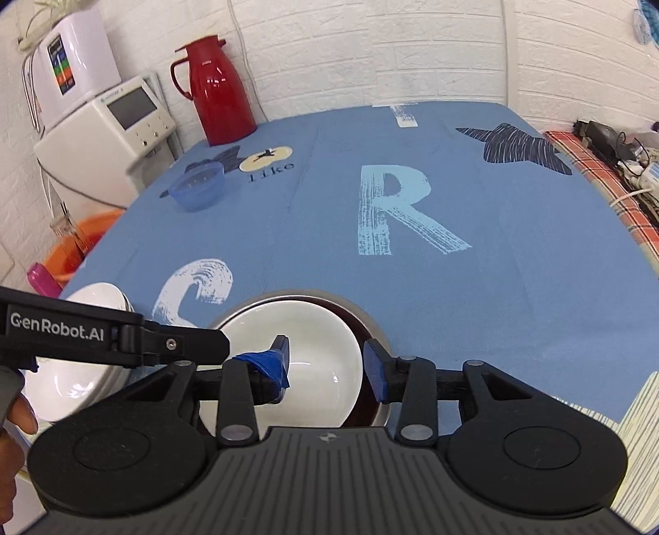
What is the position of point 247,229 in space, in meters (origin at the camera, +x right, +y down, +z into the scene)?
(-0.106, -0.051, 0.390)

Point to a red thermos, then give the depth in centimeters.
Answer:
(218,90), 63.1 centimeters

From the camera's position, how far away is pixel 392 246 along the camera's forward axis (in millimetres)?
313

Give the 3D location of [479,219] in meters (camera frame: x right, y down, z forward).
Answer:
(0.171, -0.056, 0.318)

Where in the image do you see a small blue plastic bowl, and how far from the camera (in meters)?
(197,189), 0.432 meters

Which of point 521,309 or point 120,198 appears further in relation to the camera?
point 120,198

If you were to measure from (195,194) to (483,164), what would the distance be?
17.48 inches

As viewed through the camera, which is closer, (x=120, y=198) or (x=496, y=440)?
(x=496, y=440)

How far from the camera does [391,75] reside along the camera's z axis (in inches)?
25.92

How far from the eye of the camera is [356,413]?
5.42 inches

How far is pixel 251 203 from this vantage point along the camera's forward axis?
439 millimetres

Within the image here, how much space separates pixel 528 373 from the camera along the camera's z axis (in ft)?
0.611

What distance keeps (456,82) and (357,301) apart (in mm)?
692

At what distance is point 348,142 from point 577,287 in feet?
1.494

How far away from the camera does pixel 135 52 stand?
61.8cm

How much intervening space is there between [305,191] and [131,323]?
0.369 m

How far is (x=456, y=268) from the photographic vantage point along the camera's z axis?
27.6cm

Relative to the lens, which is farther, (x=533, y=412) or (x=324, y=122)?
(x=324, y=122)

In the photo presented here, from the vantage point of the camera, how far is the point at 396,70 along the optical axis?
2.114ft

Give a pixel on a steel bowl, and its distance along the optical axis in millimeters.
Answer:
[364,319], 201 millimeters
